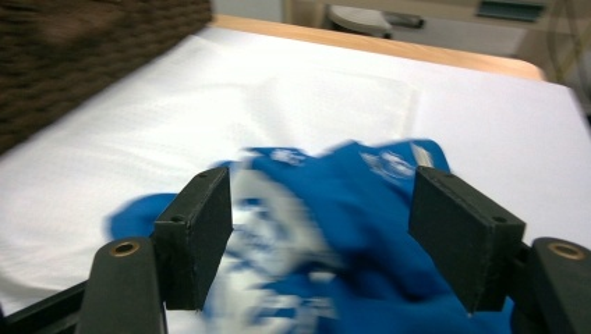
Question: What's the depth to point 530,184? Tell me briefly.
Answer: The distance from the camera to point 530,184 is 8.8 inches.

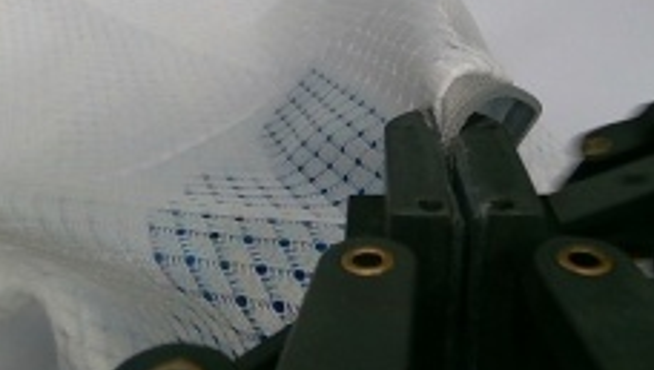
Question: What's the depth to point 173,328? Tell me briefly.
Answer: The distance from the camera to point 173,328 is 7.6 inches.

